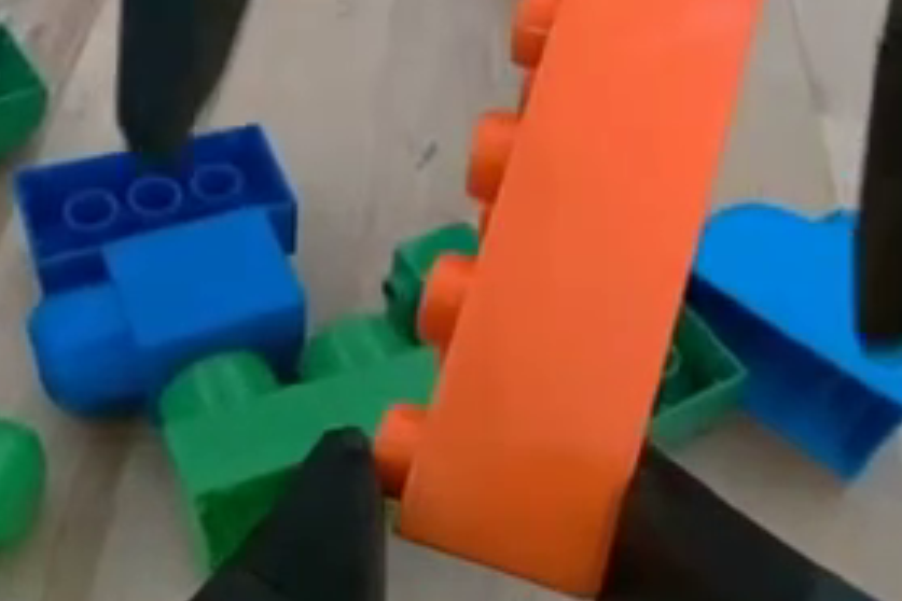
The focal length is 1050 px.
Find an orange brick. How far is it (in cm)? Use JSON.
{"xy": [586, 266], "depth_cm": 9.7}
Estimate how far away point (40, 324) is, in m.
0.23
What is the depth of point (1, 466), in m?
0.20
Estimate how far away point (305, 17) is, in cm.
33.9
